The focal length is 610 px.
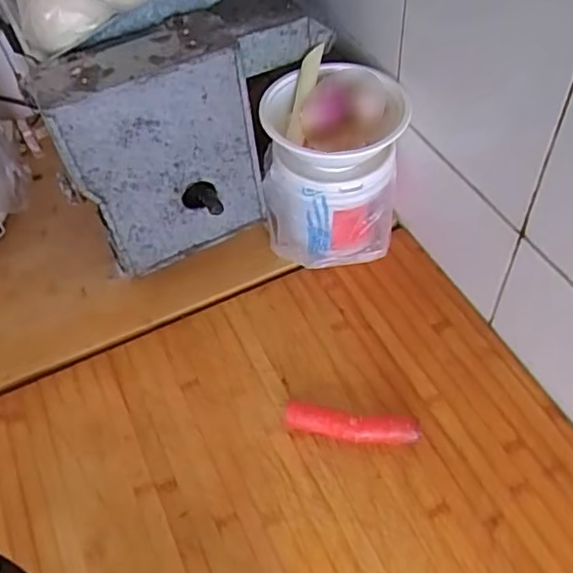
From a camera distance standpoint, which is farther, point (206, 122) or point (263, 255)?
point (263, 255)

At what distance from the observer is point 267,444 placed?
1.883ft

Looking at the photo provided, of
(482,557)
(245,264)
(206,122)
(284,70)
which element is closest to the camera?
(482,557)

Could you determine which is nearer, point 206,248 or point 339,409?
point 339,409

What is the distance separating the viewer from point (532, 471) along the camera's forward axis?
546 millimetres

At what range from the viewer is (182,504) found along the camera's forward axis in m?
0.549

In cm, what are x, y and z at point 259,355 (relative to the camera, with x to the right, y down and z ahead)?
(-2.8, 7.1, 63.5)

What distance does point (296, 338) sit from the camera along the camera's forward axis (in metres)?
0.643

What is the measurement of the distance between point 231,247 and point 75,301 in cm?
18.3

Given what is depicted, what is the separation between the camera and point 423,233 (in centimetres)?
70.9

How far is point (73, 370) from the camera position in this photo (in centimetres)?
63.9

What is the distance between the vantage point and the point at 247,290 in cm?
68.7

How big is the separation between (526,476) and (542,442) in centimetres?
3.8

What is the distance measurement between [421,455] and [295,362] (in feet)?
0.505

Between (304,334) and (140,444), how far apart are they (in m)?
0.197

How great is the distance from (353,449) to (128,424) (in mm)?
220

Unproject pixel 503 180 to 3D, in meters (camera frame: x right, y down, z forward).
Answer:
(0.241, -0.118, 0.683)

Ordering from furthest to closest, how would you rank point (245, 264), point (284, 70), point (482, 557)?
point (245, 264) → point (284, 70) → point (482, 557)

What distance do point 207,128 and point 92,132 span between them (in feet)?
0.346

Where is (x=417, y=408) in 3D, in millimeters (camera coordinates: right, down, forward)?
(126, 117, 590)

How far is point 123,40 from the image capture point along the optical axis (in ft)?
1.746

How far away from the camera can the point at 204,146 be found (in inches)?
23.08

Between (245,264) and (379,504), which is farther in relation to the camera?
(245,264)
